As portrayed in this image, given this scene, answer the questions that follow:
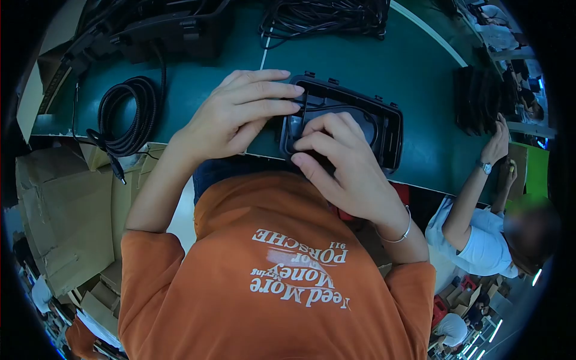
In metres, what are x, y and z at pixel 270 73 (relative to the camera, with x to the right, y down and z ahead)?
(-0.012, -0.119, 0.178)

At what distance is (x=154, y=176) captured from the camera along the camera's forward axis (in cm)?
21.4

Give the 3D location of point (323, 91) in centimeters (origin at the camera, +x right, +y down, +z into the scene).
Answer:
(5.7, -12.2, 22.7)

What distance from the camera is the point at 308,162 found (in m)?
0.190

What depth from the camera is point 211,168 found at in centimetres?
41.3

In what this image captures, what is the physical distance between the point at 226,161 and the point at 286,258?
28.1 centimetres

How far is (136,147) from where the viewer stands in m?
0.209

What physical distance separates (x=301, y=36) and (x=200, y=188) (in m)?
0.394

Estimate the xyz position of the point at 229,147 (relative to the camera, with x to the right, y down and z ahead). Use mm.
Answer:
(-57, -36, 194)

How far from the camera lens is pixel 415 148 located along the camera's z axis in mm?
295

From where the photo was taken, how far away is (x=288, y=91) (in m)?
0.176

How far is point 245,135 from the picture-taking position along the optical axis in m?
0.195

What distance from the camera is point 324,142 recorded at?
0.177 metres

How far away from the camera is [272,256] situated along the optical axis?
0.618ft
